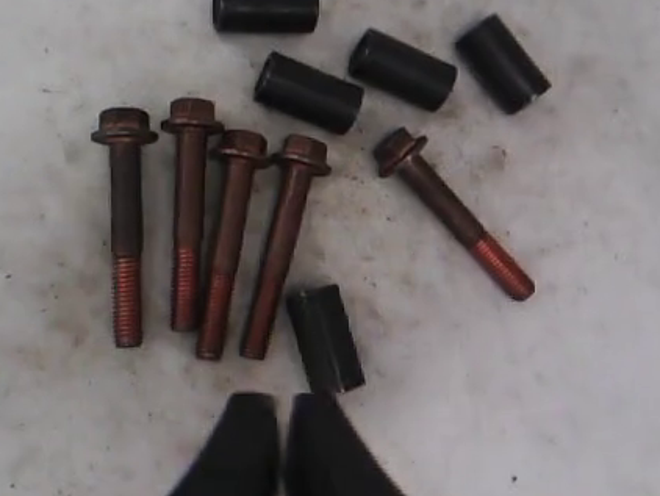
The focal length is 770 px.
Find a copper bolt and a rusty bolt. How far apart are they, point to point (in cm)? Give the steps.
Copper bolt: at (124, 127), depth ≈ 23.5 cm
Rusty bolt: at (193, 122), depth ≈ 23.9 cm
Gap in the image plane ≈ 2.1 cm
Depth gap = 23.9 − 23.5 = 0.4 cm
Straight-line distance = √(gap in the image plane² + depth gap²) = √(2.1² + 0.4²) = 2.1 cm
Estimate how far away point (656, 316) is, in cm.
28.3
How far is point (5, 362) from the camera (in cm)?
23.1
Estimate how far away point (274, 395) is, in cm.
24.7
